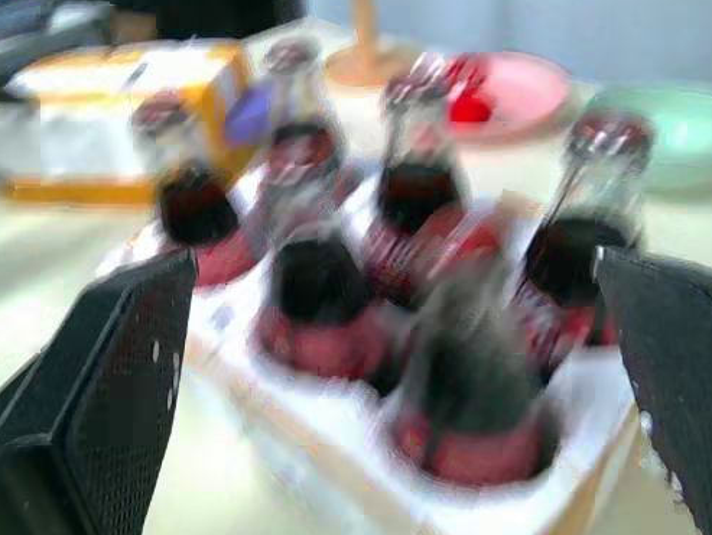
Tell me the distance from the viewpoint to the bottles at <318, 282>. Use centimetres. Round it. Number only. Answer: 23
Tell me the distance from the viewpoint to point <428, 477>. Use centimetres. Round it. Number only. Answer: 20
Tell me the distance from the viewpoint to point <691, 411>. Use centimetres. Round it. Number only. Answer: 8
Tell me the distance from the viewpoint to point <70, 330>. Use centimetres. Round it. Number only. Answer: 7
